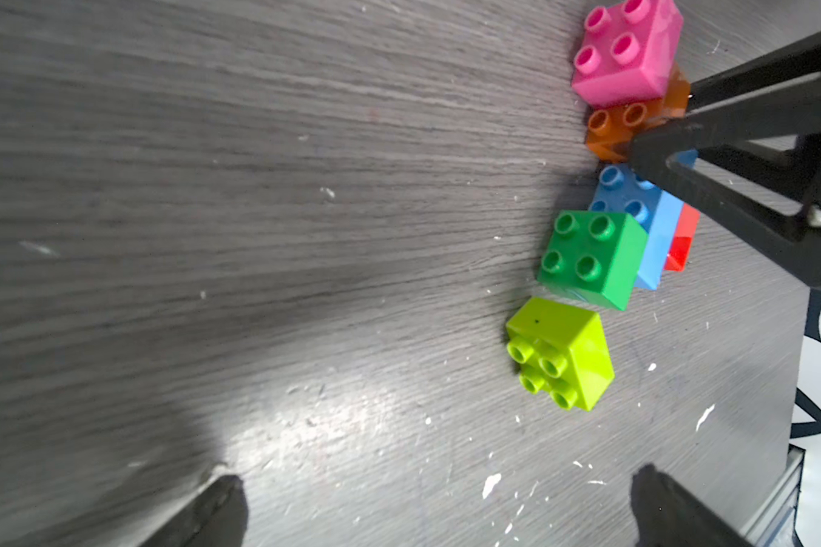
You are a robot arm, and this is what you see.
**Question:** If the dark green brick @ [588, 258] were shoved to the right across the picture, would it head toward the middle or the edge?
**Answer:** the edge

**Question:** Turned upside down by a half turn, would the image show the lime brick @ [567, 340] in its left half?
**Answer:** yes

**Question:** Which side edge of the image is the longer blue brick @ [655, 246] not close to, left or right?
**Answer:** left

**Question:** If the robot turns its camera a little to the left, does the lime brick @ [567, 340] move toward the middle of the view?
**Answer:** no

